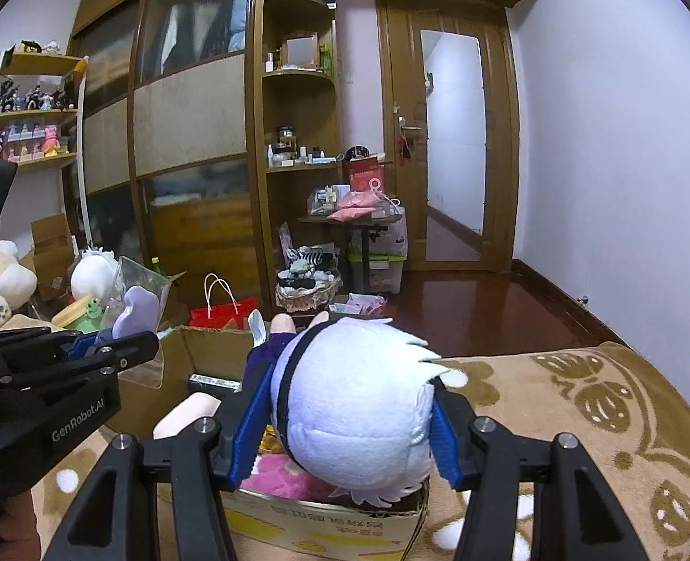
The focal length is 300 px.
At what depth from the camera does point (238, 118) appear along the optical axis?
1.07 meters

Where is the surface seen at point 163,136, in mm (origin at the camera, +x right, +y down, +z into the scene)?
(-849, -687, 1087)

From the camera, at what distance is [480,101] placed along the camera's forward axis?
151.8 centimetres

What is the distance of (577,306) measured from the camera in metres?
1.19

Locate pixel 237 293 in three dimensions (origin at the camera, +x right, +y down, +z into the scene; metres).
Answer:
(-0.537, 0.062, 1.421)

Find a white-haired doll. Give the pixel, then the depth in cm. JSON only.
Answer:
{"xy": [351, 405], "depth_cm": 8.4}

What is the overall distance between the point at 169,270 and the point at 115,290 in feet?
4.91

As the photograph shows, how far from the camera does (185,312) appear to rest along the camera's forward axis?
3.917 feet

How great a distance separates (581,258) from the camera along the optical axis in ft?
3.83

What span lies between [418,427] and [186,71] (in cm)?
154.9

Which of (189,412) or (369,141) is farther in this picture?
(369,141)

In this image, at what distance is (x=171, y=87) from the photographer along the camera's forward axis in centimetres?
100.1

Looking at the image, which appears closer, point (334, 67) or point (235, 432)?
point (235, 432)

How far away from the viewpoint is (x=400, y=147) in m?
1.64

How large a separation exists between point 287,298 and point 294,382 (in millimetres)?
1128

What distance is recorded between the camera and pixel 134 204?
1.20 m

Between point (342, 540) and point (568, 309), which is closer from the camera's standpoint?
point (342, 540)

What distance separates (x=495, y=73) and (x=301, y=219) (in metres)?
1.64
